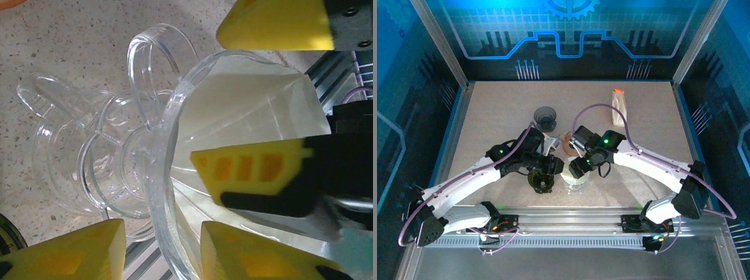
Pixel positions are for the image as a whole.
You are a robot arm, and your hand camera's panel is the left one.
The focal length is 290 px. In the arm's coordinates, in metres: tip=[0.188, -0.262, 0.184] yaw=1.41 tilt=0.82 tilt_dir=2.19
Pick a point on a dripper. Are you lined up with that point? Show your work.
Dripper: pixel (107, 167)
Where the gripper would land, going straight down: (162, 234)
Gap right in the picture ≈ 0.063 m, ignoring height (the point only appears left of the landing spot because of the viewpoint)
Gap up in the picture ≈ 0.011 m
Picture right, in the arm's axes = (cos(yaw), sin(yaw)) = (cos(1.41), sin(1.41)) = (0.160, 0.987)
Picture up, in the arm's axes = (-sin(yaw), cos(yaw)) = (-0.987, 0.160)
Move = gap right * picture right + gap up * picture up = 0.063 * (0.160, 0.987) + 0.011 * (-0.987, 0.160) = (-0.001, 0.064) m
New position = tip + move = (0.188, -0.262) + (-0.001, 0.064) = (0.187, -0.198) m
Length of the move = sqrt((-0.001)^2 + 0.064^2) = 0.064 m
Lined up (within 0.02 m)? 0.064 >= 0.02, so no
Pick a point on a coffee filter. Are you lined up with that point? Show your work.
Coffee filter: pixel (246, 112)
Where the gripper would land, going straight down: (162, 234)
Gap right in the picture ≈ 0.060 m
Gap up in the picture ≈ 0.046 m
Picture right, in the arm's axes = (cos(yaw), sin(yaw)) = (cos(1.41), sin(1.41)) = (0.160, 0.987)
Picture up, in the arm's axes = (-sin(yaw), cos(yaw)) = (-0.987, 0.160)
Move = gap right * picture right + gap up * picture up = 0.060 * (0.160, 0.987) + 0.046 * (-0.987, 0.160) = (-0.036, 0.067) m
New position = tip + move = (0.188, -0.262) + (-0.036, 0.067) = (0.152, -0.195) m
Length of the move = sqrt((-0.036)^2 + 0.067^2) = 0.076 m
Lined up (within 0.02 m)? 0.076 >= 0.02, so no
